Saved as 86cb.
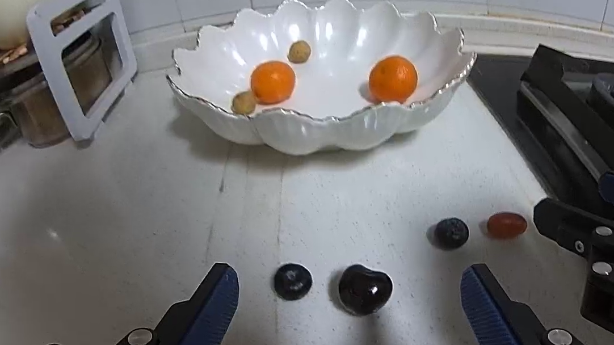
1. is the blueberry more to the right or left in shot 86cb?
right
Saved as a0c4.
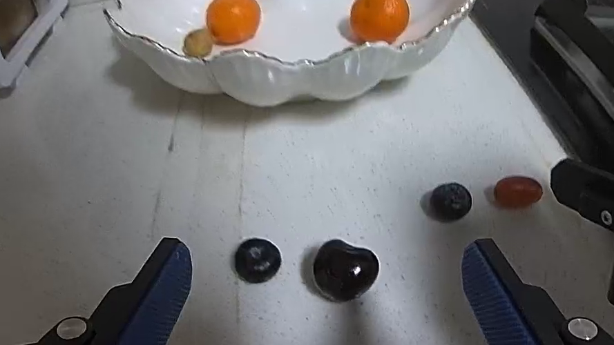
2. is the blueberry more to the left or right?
right
